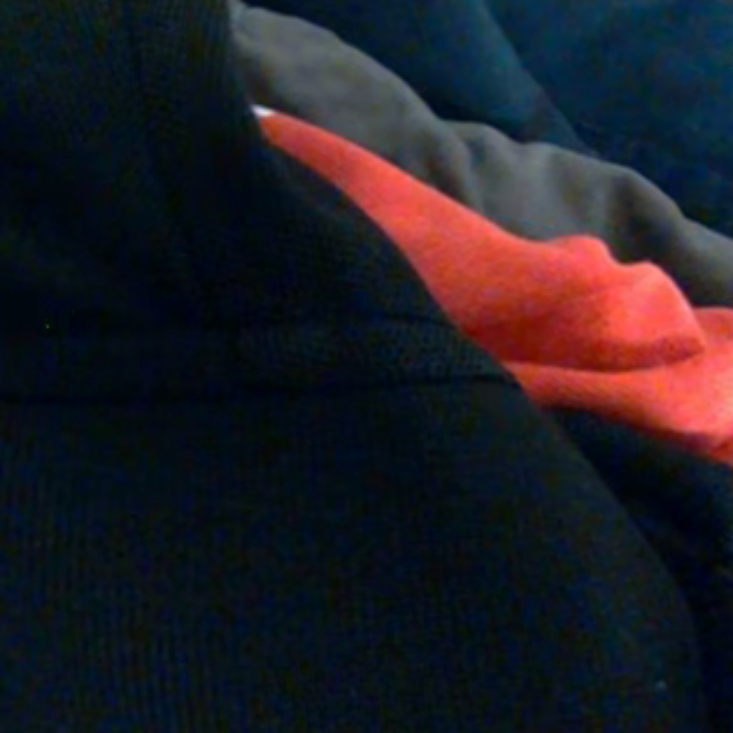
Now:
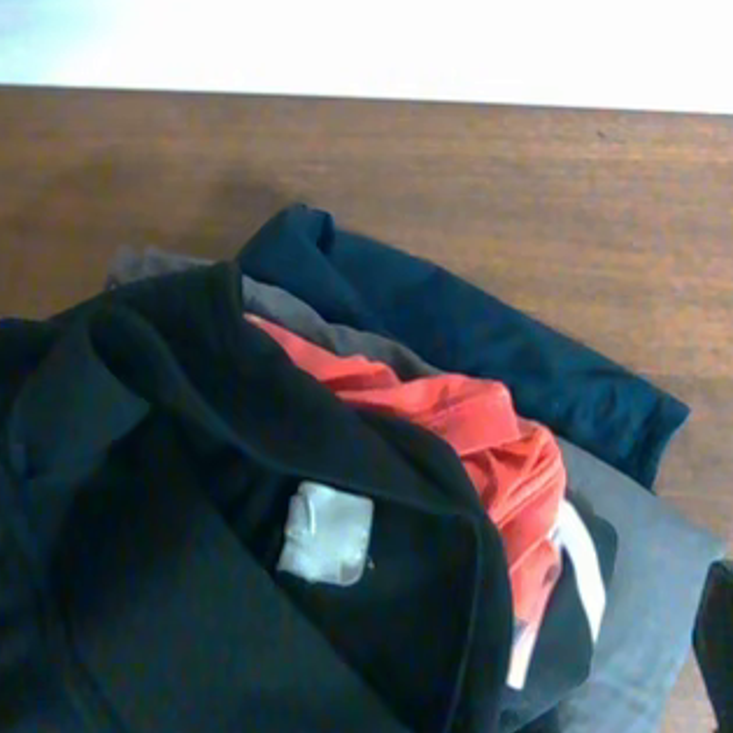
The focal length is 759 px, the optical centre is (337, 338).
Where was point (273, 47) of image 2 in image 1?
out of view
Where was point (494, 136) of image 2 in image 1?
out of view
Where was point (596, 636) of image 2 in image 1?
out of view
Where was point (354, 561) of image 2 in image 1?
out of view
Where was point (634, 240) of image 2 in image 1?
out of view
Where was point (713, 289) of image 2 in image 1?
out of view
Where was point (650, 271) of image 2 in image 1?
out of view
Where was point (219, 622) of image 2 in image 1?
out of view
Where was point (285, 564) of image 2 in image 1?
out of view
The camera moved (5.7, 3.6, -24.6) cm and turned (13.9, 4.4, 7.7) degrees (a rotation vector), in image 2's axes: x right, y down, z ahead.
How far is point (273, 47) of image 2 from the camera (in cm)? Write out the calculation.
Match in image 1: out of view, so can't triangulate
Depth ≈ 39.7 cm
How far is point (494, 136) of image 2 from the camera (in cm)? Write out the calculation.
Match in image 1: out of view, so can't triangulate
Depth ≈ 42.3 cm
